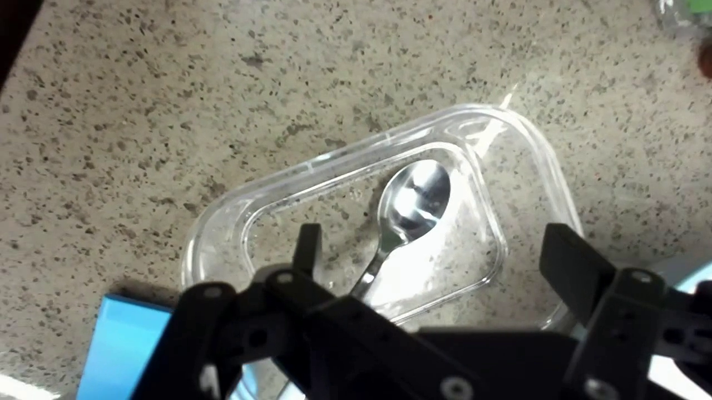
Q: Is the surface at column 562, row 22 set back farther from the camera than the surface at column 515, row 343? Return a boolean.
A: True
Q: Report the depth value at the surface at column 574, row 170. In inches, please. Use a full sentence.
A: The depth of the surface at column 574, row 170 is 10.8 inches.
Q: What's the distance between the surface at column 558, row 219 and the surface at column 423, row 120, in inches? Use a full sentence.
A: The estimated distance from the surface at column 423, row 120 to the surface at column 558, row 219 is 4.5 inches.
